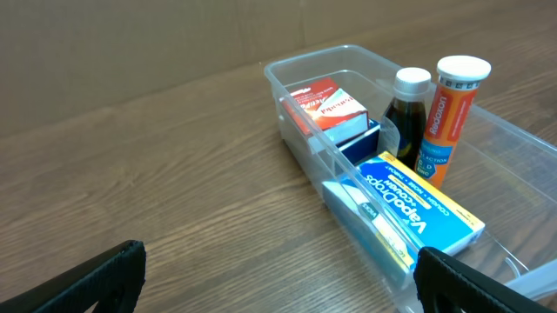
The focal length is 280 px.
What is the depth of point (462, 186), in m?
0.29
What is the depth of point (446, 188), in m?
0.29
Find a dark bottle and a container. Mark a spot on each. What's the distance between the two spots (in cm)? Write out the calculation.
Dark bottle: at (405, 112), depth: about 26.5 cm
Container: at (499, 183), depth: about 24.2 cm
Gap in the image plane: about 9.7 cm
Depth gap = 26.5 - 24.2 = 2.3 cm
Total distance = sqrt(gap in the image plane^2 + depth gap^2) = sqrt(9.7^2 + 2.3^2) = 10.0 cm
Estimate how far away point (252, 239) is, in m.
0.28
